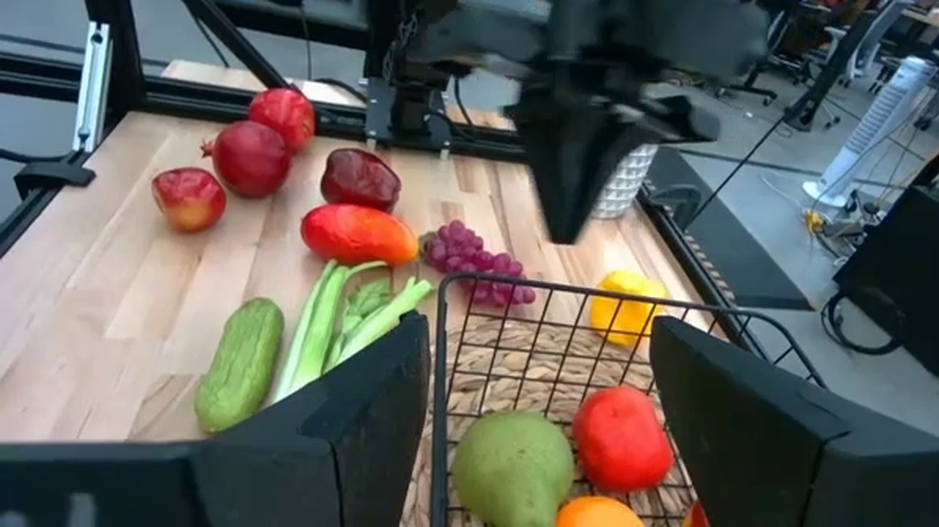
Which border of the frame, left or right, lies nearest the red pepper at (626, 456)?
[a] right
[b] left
[a] right

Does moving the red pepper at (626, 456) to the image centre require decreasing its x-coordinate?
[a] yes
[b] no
[a] yes

